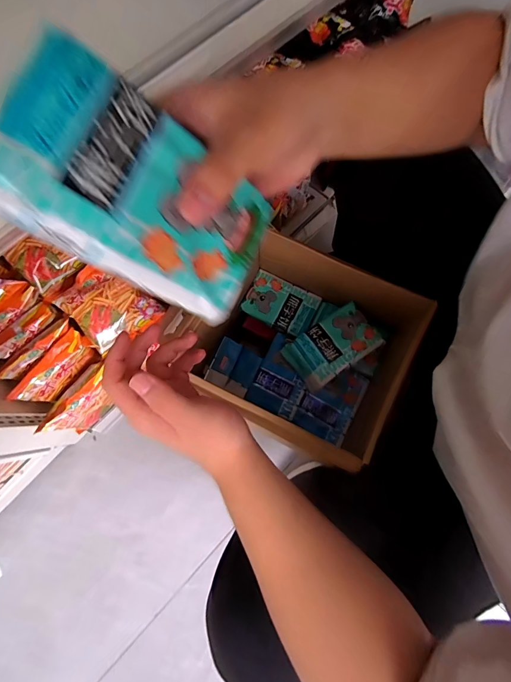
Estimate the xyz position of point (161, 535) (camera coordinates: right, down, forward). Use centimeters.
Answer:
(-19.4, 38.7, 77.6)

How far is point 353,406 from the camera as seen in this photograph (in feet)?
1.951

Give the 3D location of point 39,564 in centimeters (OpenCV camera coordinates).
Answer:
(-43.7, 44.1, 76.7)

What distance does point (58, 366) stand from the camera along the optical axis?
0.585 meters

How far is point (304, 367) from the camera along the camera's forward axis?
580mm

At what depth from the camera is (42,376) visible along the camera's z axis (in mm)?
579

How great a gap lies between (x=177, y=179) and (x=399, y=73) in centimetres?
21.4

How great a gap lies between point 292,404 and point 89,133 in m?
0.514

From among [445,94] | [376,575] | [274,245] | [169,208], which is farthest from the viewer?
[274,245]

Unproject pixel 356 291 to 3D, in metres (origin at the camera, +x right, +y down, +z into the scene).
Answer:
(0.160, -0.084, 0.566)

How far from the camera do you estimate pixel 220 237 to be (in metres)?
0.195

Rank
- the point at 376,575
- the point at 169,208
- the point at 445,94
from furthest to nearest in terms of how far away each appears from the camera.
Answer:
the point at 376,575 > the point at 445,94 > the point at 169,208

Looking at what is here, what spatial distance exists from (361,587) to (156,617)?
58.8cm

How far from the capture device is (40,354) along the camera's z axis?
1.931 ft

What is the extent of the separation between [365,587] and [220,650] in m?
0.168

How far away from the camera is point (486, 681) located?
0.831ft

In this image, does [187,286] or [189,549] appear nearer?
[187,286]

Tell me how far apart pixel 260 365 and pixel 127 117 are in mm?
488

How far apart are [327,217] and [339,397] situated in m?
0.413

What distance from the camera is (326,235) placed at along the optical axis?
79.0cm

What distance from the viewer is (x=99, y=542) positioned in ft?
2.509

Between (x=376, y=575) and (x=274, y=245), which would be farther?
(x=274, y=245)

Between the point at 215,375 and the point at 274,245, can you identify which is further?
the point at 215,375
